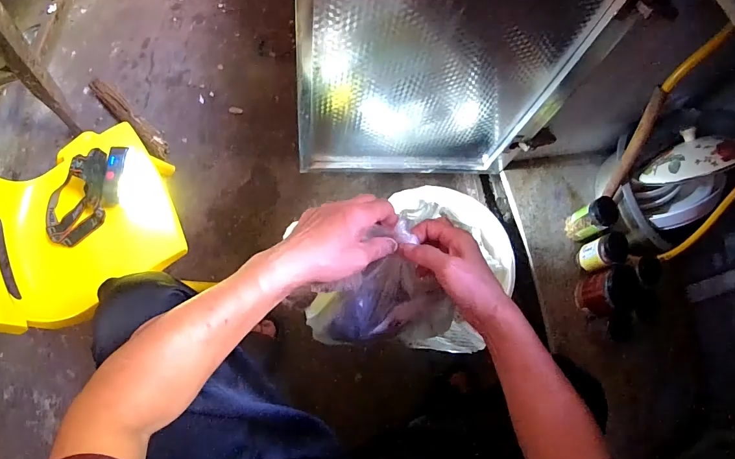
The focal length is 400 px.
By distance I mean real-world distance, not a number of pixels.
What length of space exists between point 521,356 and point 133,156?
0.590m

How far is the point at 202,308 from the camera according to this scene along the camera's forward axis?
30.0cm

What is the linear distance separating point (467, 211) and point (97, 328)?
640mm

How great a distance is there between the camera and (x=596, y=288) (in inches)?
25.87

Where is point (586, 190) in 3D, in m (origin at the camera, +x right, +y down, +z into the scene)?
(0.487, -0.082, 0.787)

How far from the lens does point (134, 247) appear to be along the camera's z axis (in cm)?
48.6

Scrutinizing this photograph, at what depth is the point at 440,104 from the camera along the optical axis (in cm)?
79.4

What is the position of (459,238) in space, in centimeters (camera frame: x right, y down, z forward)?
(9.2, 0.9, 39.1)

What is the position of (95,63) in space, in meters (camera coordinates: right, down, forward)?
(-0.751, -0.460, 0.847)

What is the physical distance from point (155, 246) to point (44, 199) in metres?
0.220

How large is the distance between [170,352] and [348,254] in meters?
0.177

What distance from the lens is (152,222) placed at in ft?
1.673

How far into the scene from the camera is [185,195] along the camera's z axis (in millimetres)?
785

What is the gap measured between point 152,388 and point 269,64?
87.4 cm

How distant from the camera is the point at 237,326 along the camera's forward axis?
0.313 meters

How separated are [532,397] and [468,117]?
621 mm

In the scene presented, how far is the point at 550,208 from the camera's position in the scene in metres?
0.761

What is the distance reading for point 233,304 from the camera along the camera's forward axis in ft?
1.011
